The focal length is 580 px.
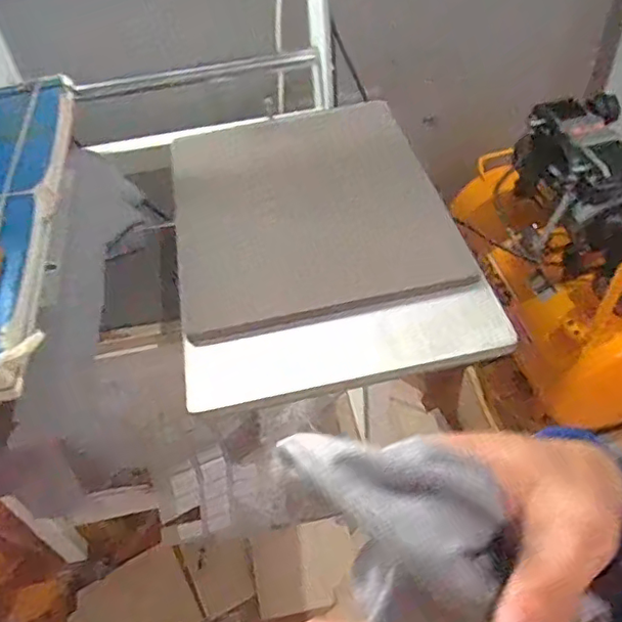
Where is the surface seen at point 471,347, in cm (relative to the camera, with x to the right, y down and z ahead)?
(19.6, 4.5, 71.6)

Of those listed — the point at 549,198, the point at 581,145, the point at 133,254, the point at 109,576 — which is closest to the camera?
the point at 133,254

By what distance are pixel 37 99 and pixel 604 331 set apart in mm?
1083

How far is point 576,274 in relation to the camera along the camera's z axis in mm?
1198

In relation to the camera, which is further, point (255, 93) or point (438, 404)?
point (438, 404)

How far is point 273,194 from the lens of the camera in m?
0.891

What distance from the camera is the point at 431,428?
1698 millimetres

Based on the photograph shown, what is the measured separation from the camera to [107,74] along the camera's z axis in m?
1.245

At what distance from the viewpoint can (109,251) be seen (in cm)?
96.0

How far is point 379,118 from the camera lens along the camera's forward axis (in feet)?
3.418

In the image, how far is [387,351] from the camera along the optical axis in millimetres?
734

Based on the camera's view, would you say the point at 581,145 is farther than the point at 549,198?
No

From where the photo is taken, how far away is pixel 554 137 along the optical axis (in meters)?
1.149

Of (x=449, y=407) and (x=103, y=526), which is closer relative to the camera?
(x=103, y=526)

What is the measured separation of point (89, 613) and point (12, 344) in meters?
1.089

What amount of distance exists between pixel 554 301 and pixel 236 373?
32.05 inches

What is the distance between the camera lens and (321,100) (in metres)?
1.255

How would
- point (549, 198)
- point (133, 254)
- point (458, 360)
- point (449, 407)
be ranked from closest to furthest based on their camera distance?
point (458, 360) → point (133, 254) → point (549, 198) → point (449, 407)

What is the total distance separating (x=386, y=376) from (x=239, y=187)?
0.375 metres

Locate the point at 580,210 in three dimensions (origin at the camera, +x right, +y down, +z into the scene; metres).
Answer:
(0.523, -0.196, 1.133)

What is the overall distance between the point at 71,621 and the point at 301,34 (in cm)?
142.2

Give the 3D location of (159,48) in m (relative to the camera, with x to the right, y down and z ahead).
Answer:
(-0.321, -0.555, 1.233)

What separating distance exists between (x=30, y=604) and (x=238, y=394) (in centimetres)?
107.5
